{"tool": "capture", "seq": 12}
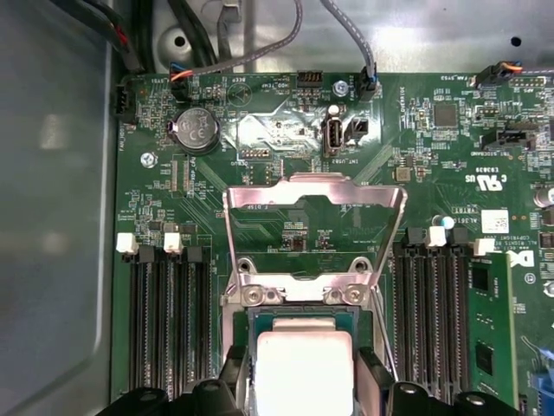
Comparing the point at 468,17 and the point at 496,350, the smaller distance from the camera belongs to the point at 496,350.
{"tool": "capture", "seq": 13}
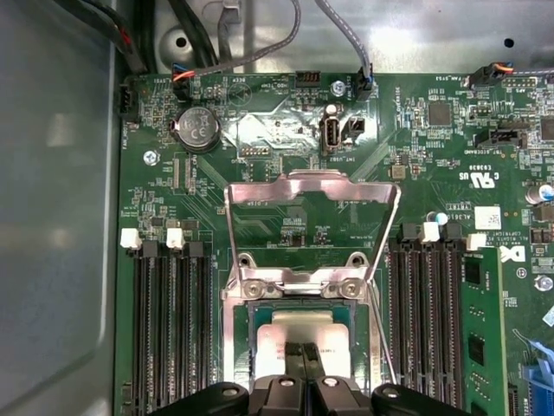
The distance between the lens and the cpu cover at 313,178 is 11.5 cm.
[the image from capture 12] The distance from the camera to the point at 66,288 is 13.2 cm.
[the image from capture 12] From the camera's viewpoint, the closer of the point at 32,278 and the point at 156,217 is the point at 32,278.
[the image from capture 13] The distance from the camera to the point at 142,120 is 17.4 cm.
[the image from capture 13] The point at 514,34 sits 19.2 cm from the camera.
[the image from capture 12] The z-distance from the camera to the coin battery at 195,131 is 16.4 cm.
